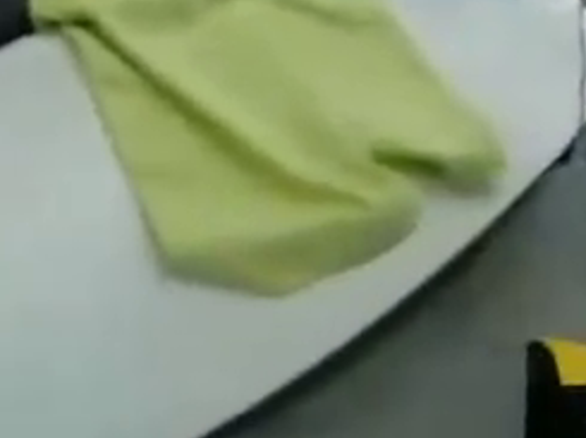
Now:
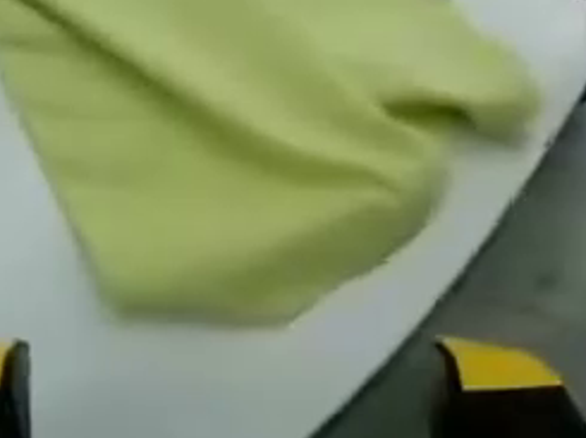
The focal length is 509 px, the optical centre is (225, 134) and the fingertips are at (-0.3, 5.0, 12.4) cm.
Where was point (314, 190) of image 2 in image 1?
[317, 208]
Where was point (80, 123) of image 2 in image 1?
[152, 145]
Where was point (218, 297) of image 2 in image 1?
[241, 273]
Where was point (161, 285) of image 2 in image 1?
[201, 260]
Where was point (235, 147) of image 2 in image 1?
[261, 173]
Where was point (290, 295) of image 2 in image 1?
[292, 278]
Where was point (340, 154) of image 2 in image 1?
[339, 186]
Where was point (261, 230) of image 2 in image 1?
[276, 232]
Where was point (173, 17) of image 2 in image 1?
[224, 77]
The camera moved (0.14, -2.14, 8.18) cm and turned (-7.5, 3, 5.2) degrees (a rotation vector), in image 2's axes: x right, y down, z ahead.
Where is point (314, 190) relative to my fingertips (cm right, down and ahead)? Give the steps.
In image 1: (317, 208)
Lens distortion: small
Without the rotation = (317, 208) rotated by (7.5, -3, -5.2) degrees = (292, 133)
Disparity in y = 133 - 190 = -57 px
Pixels from centre = 133 - 134 = -1 px
Depth = (focal length × move down - pixels from centre × move ahead) / disparity = (509 × (-2.14) - (-1) × 8.18) / (-57) = (-1089.26 - (-8.18)) / (-57) = -1081.08 / (-57) = 19.0 cm
Right of the camera = (x - centre x) × depth / focal length = (314 - 225) × 19.0 / 509 = 3.3 cm
Down from the camera = (y - centre y) × depth / focal length = (190 - 134) × 19.0 / 509 = 2.1 cm
From the fingertips = (right, down, depth) - fingertips = (3.3, 2.1, 19.0) - (-0.3, 5.0, 12.4) = (3.6, -2.9, 6.6) cm
Between the fingers? no
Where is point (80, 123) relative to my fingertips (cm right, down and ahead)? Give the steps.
In image 1: (152, 145)
Lens distortion: too large to triangulate
Estimated depth ≈ 19.3 cm
Right of the camera ≈ -5.7 cm
Down from the camera ≈ -0.4 cm
From the fingertips = (right, down, depth) - fingertips = (-5.7, -0.4, 19.3) - (-0.3, 5.0, 12.4) = (-5.4, -5.4, 6.9) cm
Between the fingers? no
